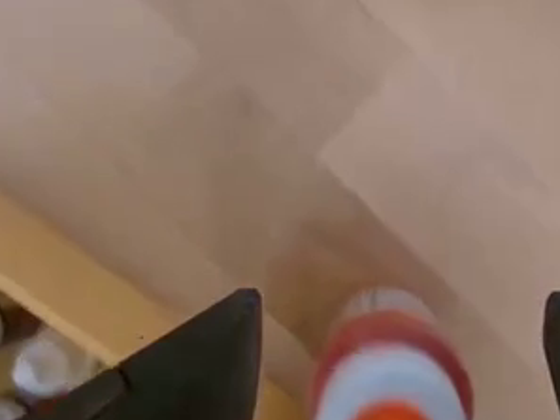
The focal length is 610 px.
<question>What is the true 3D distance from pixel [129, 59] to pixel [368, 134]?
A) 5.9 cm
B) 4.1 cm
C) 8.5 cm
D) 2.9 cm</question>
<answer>C) 8.5 cm</answer>
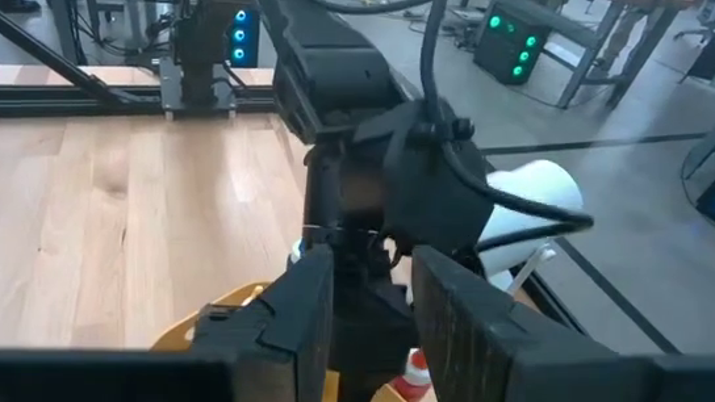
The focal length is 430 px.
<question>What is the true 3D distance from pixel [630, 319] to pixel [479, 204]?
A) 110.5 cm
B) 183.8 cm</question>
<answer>B) 183.8 cm</answer>
